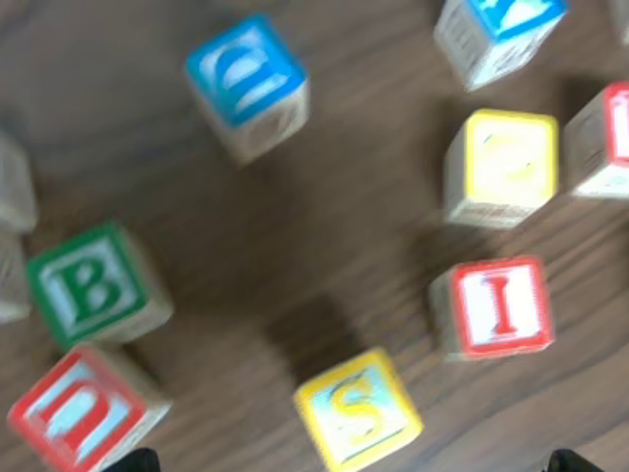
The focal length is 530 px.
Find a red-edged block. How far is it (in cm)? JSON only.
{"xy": [490, 296], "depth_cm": 17.1}
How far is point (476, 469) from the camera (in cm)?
19.3
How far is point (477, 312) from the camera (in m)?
0.170
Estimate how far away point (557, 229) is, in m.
0.209
